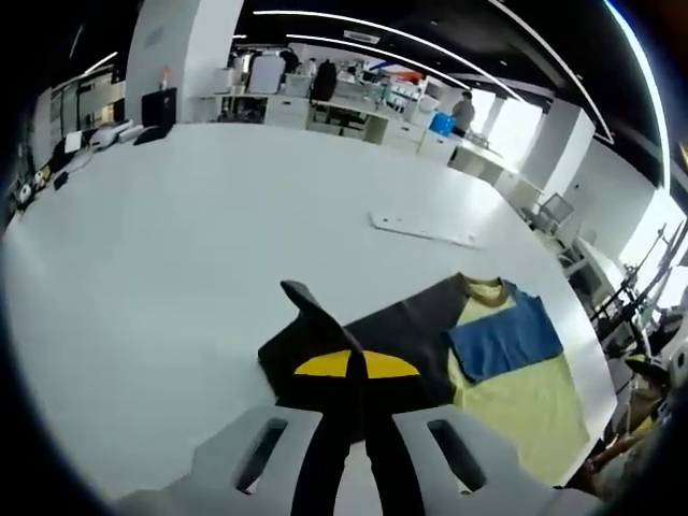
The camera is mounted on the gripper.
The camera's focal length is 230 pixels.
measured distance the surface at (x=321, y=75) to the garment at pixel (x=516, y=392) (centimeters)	234.7
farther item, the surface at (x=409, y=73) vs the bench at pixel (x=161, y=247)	surface at (x=409, y=73)
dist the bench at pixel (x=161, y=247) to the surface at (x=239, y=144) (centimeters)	46.0
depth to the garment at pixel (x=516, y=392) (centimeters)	21.8
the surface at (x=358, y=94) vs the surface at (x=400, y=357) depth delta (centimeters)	248.9
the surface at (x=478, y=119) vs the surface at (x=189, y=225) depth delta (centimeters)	440.6
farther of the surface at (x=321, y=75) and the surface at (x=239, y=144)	surface at (x=321, y=75)
